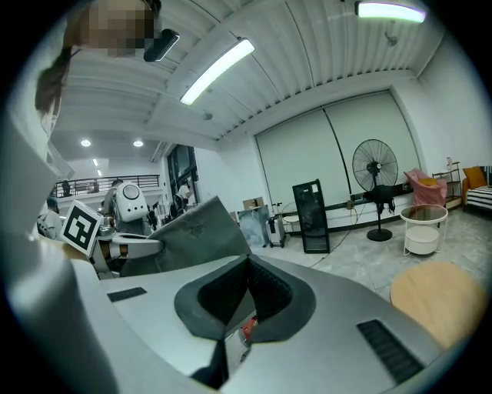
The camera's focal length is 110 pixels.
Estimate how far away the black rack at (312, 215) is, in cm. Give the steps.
Actual size: about 37.9 cm
Opposite edges: (299, 220), (326, 215)
Apparent size = sqrt((326 - 299)^2 + (220 - 215)^2) = 27 px
Distance = focal length * actual size / apparent size = 110 * 37.9 / 27 = 154.4 cm
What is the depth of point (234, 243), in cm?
25.7
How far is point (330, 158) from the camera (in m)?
2.045
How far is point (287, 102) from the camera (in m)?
2.045
